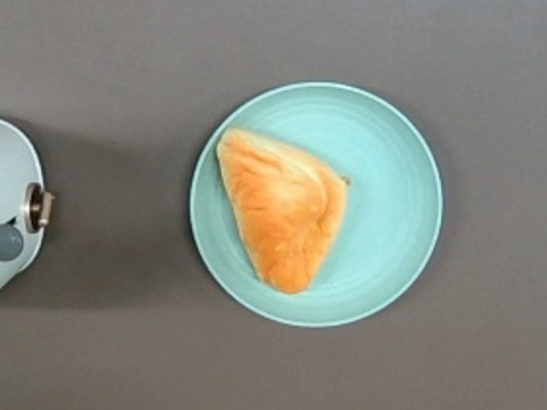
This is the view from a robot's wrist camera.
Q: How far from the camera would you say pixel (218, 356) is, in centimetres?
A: 64.8
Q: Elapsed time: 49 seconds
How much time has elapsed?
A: The elapsed time is 49 seconds.
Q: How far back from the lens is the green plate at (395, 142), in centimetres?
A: 59.3
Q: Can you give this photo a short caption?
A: A roughly triangular piece of golden bread sits on a turquoise plate on a grey surface.
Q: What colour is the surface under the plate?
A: Brownish grey
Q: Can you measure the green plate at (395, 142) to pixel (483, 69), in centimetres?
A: 9.0
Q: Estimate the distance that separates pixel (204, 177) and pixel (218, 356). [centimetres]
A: 15.8
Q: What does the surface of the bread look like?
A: It has a wrinkled, golden-brown top with paler patches.
